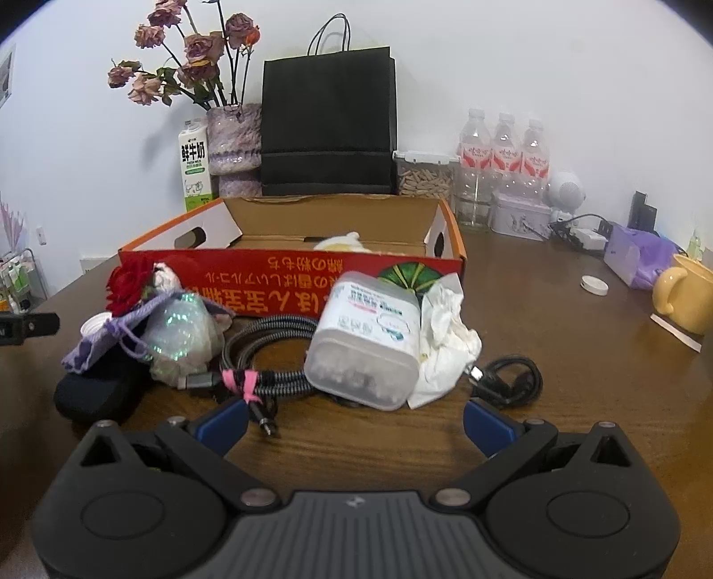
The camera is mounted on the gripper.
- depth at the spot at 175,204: 79 centimeters.
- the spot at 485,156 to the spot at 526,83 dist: 21 centimeters.
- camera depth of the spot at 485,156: 53 centimeters.
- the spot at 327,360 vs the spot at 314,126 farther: The spot at 314,126.
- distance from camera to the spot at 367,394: 19 centimeters.
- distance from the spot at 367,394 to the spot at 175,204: 88 centimeters.
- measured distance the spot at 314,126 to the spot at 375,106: 12 centimeters.
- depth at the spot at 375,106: 48 centimeters.
